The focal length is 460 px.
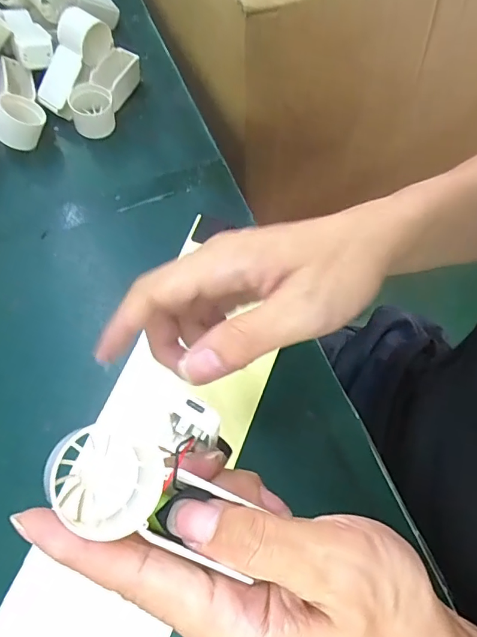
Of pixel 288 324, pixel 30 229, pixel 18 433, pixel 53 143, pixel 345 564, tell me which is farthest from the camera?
pixel 53 143

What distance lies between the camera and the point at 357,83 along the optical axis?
481 mm

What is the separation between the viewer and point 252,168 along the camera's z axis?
1.897 feet

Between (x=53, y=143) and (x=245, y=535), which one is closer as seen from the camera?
(x=245, y=535)

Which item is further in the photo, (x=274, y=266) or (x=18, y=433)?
(x=18, y=433)

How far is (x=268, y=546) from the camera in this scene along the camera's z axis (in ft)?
0.544

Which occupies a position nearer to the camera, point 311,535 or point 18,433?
point 311,535

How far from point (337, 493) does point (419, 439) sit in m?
0.117

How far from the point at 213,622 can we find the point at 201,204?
1.154 ft

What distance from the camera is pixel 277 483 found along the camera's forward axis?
0.318 metres

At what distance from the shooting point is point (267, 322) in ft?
0.696

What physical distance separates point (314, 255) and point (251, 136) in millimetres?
344

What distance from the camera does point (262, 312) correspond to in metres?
0.213

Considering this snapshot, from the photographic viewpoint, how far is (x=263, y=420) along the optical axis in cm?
33.7

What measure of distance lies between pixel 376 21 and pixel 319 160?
0.599 ft

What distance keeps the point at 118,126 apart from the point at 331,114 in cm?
23.2

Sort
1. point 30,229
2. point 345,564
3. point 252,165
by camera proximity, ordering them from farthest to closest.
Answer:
point 252,165
point 30,229
point 345,564

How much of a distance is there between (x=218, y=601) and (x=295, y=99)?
464 mm

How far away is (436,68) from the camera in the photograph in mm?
485

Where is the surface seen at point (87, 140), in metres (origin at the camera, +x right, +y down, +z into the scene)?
(-0.151, -0.178, 0.461)

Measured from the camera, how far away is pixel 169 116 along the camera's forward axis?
0.482 metres

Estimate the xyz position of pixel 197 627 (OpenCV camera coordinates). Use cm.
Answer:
(-1.4, 10.7, 16.1)

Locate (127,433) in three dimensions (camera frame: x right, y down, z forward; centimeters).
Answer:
(-5.1, 5.3, 21.3)
